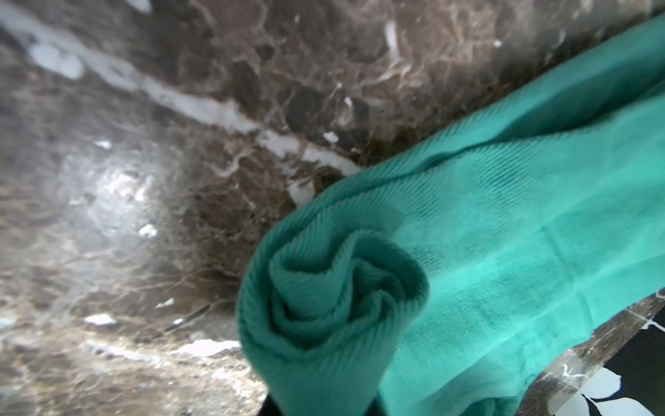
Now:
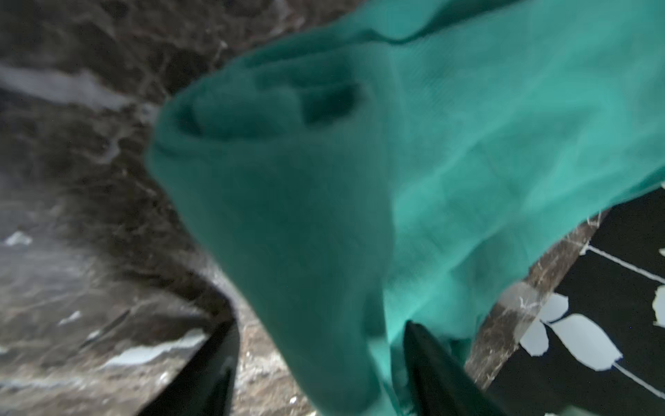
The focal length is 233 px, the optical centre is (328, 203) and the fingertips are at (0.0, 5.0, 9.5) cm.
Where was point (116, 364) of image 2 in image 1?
[187, 352]
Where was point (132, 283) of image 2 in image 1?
[217, 282]
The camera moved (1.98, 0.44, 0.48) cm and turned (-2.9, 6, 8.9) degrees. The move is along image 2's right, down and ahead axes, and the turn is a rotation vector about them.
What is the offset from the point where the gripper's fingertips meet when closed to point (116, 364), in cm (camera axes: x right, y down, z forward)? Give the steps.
In image 1: (187, 352)
Lens distortion: small
With the camera's turn undone = (187, 352) rotated by (2.9, -6, -8.9) degrees = (183, 367)
Disparity in x = 183 − 116 = 67 px
Pixels from centre = 183 − 328 = -145 px
Depth = (focal length × move right − pixels from centre × move ahead) ÷ disparity = (233 × 1.98 − (-145) × 0.48) ÷ 67 = (461.34 − (-69.6)) ÷ 67 = 530.94 ÷ 67 = 7.9 cm
Right of the camera ≈ -7.2 cm
Down from the camera ≈ 5.2 cm
From the fingertips = (right, down, depth) − fingertips = (-7.2, 5.2, 7.9) − (0.0, 5.0, 9.5) = (-7.2, 0.2, -1.6) cm
Between the fingers? no
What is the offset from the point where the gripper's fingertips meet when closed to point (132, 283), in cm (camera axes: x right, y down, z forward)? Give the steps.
In image 1: (217, 282)
Lens distortion: small
With the camera's turn undone = (217, 282) rotated by (2.9, -6, -8.9) degrees = (201, 292)
Disparity in x = 201 − 132 = 69 px
Pixels from centre = 201 − 328 = -127 px
Depth = (focal length × move right − pixels from centre × move ahead) ÷ disparity = (233 × 1.98 − (-127) × 0.48) ÷ 69 = (461.34 − (-60.96)) ÷ 69 = 522.3 ÷ 69 = 7.6 cm
Right of the camera ≈ -6.4 cm
Down from the camera ≈ 2.4 cm
From the fingertips = (right, down, depth) − fingertips = (-6.4, 2.4, 7.6) − (0.0, 5.0, 9.5) = (-6.4, -2.6, -1.9) cm
Between the fingers? no
